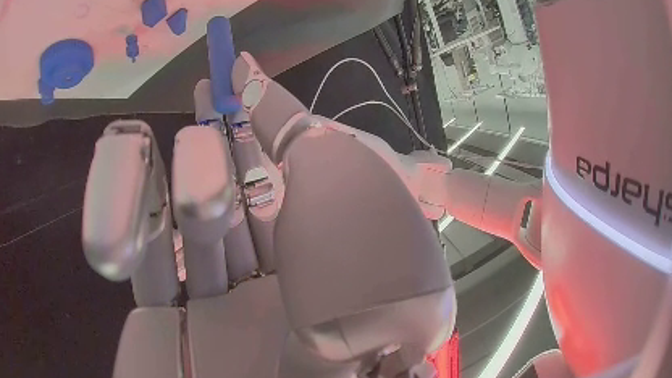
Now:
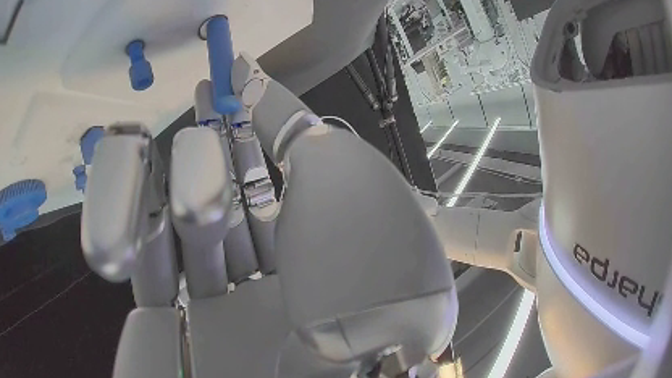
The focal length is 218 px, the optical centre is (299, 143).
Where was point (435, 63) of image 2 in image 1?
[464, 58]
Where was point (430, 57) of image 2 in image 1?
[460, 51]
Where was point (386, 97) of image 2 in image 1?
[411, 65]
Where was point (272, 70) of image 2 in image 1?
[307, 3]
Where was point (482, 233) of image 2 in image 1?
[492, 195]
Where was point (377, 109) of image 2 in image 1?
[400, 75]
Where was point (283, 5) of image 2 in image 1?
out of view
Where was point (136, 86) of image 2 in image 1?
out of view
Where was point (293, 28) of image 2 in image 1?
out of view
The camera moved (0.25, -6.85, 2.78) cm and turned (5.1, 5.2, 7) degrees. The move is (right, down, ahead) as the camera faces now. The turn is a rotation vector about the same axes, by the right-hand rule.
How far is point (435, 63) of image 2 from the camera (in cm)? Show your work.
In image 1: (464, 58)
Lens distortion: too large to triangulate
Depth: about 301.1 cm
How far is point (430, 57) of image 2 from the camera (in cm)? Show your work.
In image 1: (460, 51)
Lens distortion: too large to triangulate
Depth: about 301.1 cm
